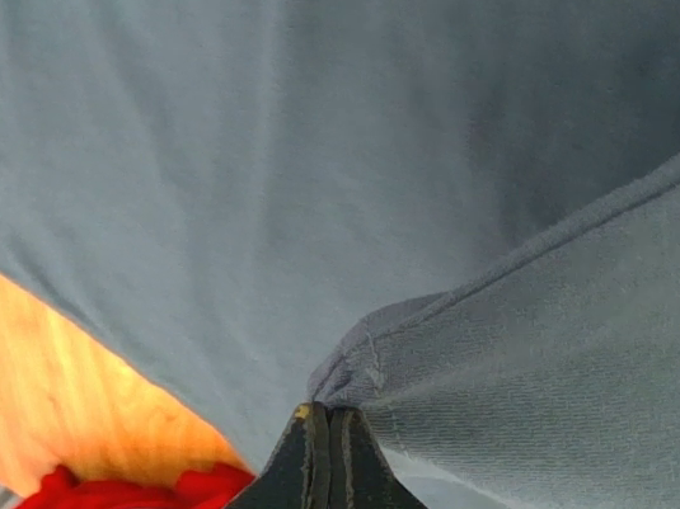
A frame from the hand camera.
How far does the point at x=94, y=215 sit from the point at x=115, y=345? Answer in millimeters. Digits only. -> 71
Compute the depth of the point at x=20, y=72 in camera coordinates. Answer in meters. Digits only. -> 0.273
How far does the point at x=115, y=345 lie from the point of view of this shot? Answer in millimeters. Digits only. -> 349
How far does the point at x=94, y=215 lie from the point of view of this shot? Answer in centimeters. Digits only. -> 30.2
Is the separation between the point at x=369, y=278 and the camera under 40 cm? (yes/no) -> Yes.
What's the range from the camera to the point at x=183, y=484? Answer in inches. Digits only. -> 14.5
